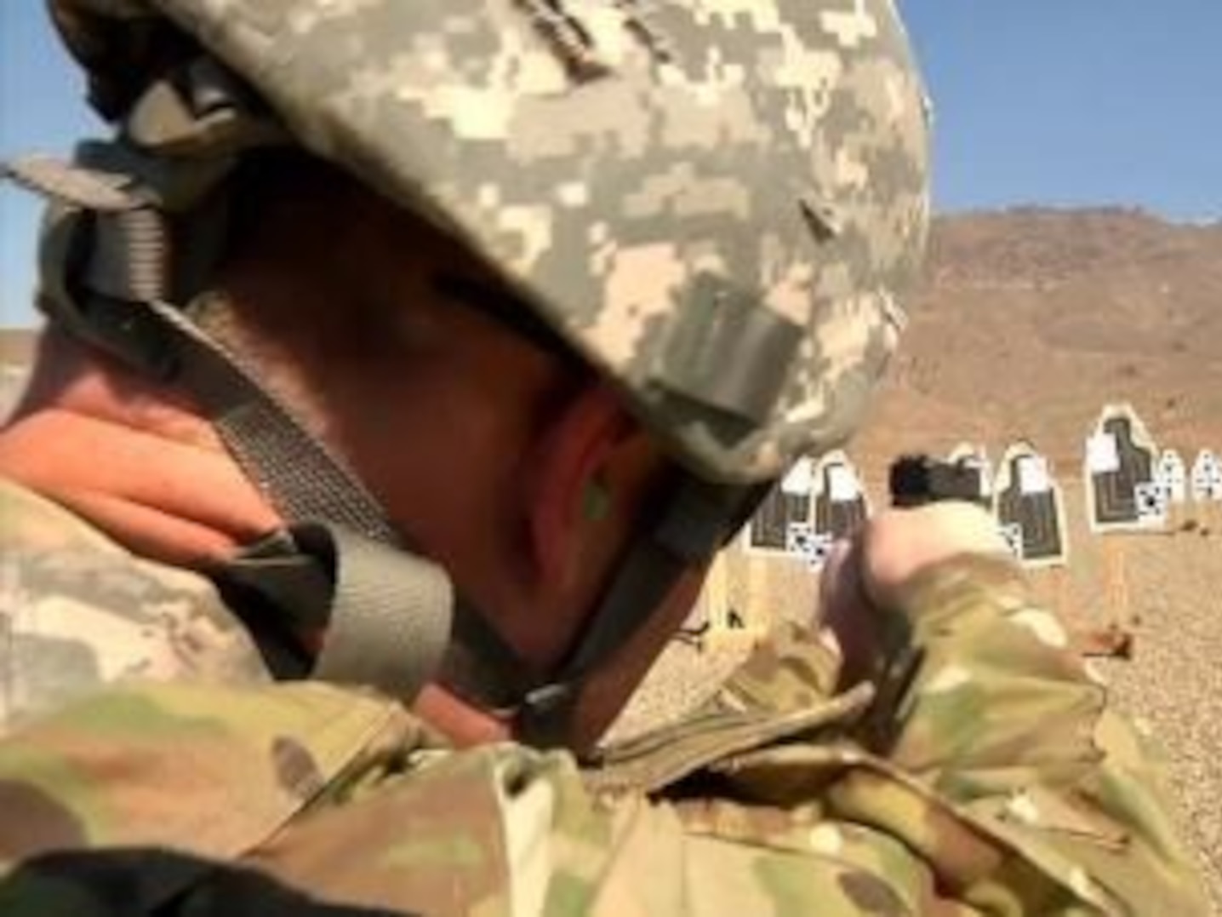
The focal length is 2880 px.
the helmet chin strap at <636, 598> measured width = 0.02 metres
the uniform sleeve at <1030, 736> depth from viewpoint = 1.29 metres
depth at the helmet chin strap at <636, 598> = 1.22 metres
